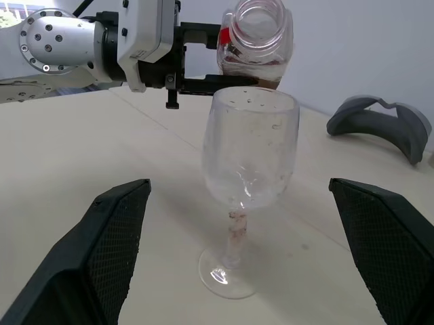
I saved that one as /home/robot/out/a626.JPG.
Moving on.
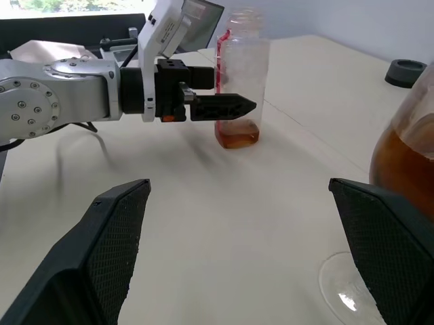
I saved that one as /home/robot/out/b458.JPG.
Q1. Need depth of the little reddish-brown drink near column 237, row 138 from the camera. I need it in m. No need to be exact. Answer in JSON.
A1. {"value_m": 0.35}

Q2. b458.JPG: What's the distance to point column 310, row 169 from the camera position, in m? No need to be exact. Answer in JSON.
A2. {"value_m": 0.34}

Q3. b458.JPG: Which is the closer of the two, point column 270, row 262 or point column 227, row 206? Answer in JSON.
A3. {"value": "point column 270, row 262"}

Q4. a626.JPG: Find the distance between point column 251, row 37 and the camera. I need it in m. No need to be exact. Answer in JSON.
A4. {"value_m": 0.19}

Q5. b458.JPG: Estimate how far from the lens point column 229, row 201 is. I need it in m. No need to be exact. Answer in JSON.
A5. {"value_m": 0.30}

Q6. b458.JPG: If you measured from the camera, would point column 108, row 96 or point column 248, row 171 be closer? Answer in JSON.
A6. {"value": "point column 108, row 96"}

